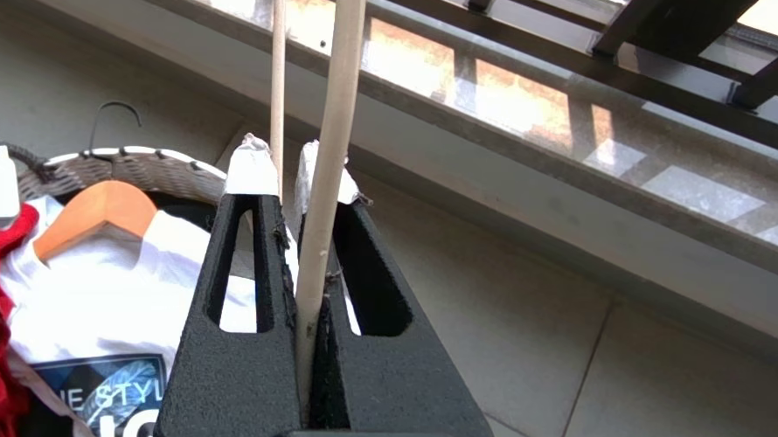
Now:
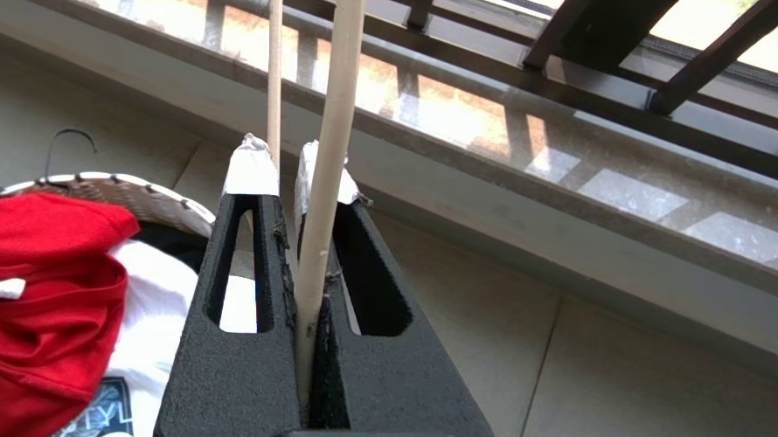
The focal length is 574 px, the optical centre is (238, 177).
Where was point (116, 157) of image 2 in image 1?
[159, 132]
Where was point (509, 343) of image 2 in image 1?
[553, 343]
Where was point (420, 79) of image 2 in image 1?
[479, 64]
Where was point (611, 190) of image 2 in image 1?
[681, 189]
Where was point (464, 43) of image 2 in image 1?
[529, 26]
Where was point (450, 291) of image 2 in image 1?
[494, 285]
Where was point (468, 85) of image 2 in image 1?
[529, 71]
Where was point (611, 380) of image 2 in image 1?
[662, 387]
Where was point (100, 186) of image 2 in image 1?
[144, 161]
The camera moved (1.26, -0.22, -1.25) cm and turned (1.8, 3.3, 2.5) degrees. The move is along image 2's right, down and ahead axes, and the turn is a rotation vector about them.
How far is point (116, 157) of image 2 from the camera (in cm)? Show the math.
Match in image 1: (159, 132)
Lens distortion: small
Corrected for the turn = (159, 132) rotated by (-1.8, -3.3, -2.5) degrees = (124, 154)
Disparity in x = 124 - 116 = 8 px, too small to triangulate
Estimated depth: about 93.8 cm
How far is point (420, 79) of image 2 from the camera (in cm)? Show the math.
Match in image 1: (479, 64)
Lens distortion: small
Corrected for the turn = (479, 64) rotated by (-1.8, -3.3, -2.5) degrees = (435, 75)
Disparity in x = 435 - 420 = 15 px
Pixels from centre = 435 - 238 = 197 px
Depth = (focal length * move right - pixels from centre * move ahead) / disparity = (574 * 1.26 - 197 * (-1.25)) / 15 = (723.24 - (-246.25)) / 15 = 969.49 / 15 = 64.6 cm
